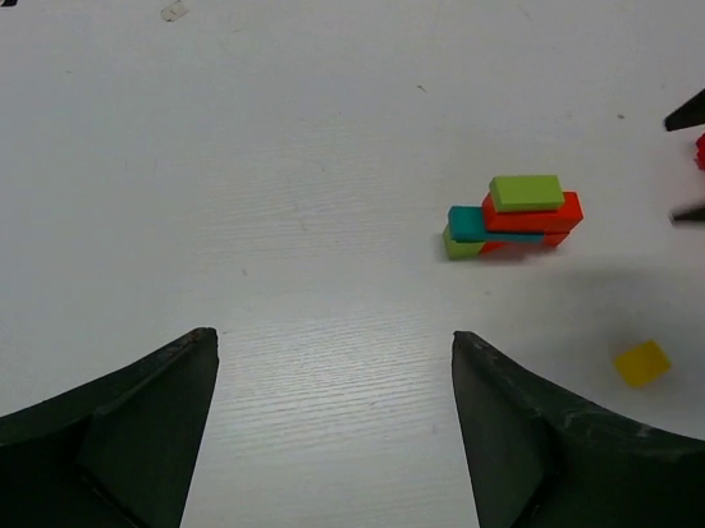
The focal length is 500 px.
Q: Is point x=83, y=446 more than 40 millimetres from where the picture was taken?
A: yep
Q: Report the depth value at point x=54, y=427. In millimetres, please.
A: 74 millimetres
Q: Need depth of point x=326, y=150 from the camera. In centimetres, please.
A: 46.3 centimetres
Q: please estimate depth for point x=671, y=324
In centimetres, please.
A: 41.6 centimetres
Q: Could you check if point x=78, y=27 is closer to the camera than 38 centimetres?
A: nope
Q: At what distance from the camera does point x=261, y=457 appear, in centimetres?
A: 34.4 centimetres
